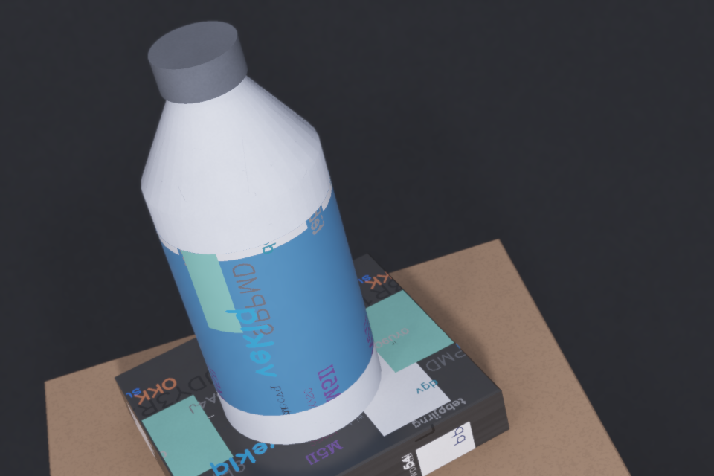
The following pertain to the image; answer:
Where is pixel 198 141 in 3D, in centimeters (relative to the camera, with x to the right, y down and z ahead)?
(-5.1, -3.1, 44.7)

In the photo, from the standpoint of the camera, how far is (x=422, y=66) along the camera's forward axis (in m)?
1.089

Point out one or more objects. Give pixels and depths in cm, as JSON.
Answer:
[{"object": "bottle", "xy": [256, 244], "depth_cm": 45.6}]

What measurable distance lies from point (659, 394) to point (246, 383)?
33.2 centimetres

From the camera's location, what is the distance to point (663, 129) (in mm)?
952

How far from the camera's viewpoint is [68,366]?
883 millimetres

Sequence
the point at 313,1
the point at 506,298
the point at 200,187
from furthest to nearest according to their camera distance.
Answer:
the point at 313,1 → the point at 506,298 → the point at 200,187

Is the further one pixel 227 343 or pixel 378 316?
pixel 378 316

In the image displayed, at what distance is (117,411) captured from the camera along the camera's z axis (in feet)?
1.904

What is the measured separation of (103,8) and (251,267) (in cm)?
89.3

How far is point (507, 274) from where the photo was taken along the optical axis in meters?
0.598

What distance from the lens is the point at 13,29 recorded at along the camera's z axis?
1.305 metres

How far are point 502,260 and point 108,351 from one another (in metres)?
0.364

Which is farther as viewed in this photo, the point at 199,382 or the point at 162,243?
the point at 199,382

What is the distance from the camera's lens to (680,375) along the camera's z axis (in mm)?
762

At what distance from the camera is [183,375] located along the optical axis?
0.555 metres

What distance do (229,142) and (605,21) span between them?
69.4 cm

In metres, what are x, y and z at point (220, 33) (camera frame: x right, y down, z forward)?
(-0.044, -0.066, 0.448)
